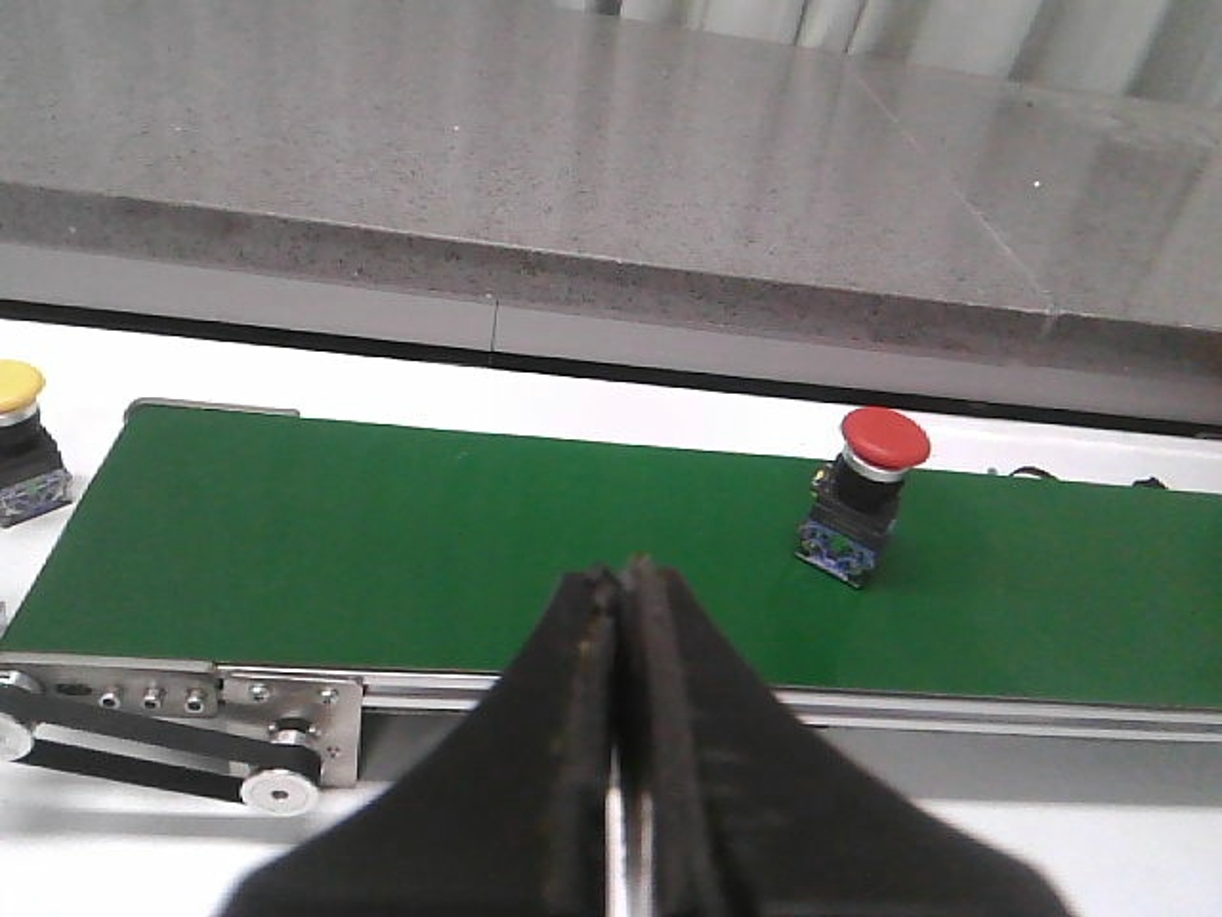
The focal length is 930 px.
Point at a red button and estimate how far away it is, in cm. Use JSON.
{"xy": [888, 440], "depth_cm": 40.5}
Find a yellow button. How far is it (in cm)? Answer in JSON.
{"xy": [23, 381], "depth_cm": 44.2}
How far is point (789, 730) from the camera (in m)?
0.079
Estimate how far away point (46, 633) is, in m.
0.340
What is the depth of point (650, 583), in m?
0.111
